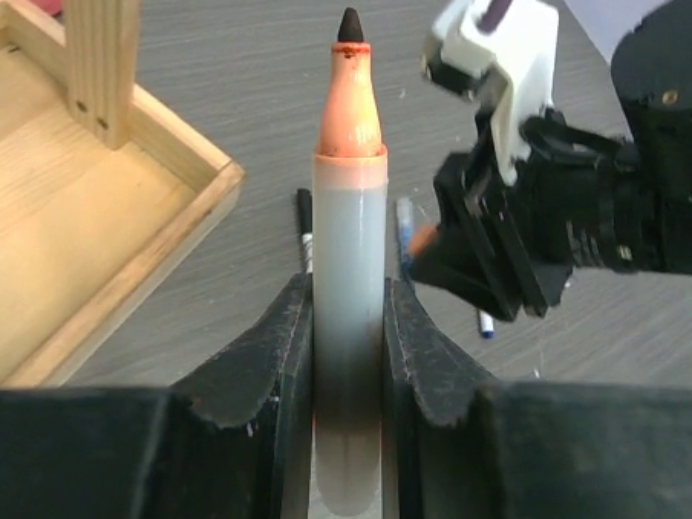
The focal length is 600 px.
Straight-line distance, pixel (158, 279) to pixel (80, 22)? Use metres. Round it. 0.17 metres
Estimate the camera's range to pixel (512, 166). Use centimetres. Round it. 27 centimetres
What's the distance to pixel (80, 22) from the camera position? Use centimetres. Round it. 36 centimetres
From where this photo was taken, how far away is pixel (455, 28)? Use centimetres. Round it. 23 centimetres
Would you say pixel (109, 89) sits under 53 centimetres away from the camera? yes
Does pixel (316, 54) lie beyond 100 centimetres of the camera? no
